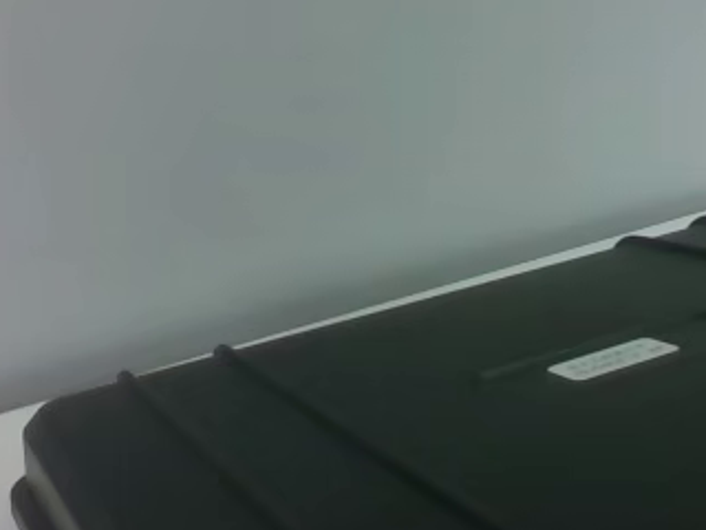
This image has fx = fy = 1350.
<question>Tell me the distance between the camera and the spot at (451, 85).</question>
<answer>~50 centimeters</answer>
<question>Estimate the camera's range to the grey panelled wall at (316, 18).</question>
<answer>~46 centimeters</answer>
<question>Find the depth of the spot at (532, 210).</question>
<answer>~58 centimeters</answer>
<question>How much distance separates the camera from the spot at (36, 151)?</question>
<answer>~45 centimeters</answer>
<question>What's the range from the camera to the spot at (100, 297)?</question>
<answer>~51 centimeters</answer>
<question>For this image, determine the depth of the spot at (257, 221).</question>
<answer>~52 centimeters</answer>
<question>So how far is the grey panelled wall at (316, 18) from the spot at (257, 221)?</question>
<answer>~9 centimeters</answer>
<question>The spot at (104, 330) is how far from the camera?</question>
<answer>~52 centimeters</answer>
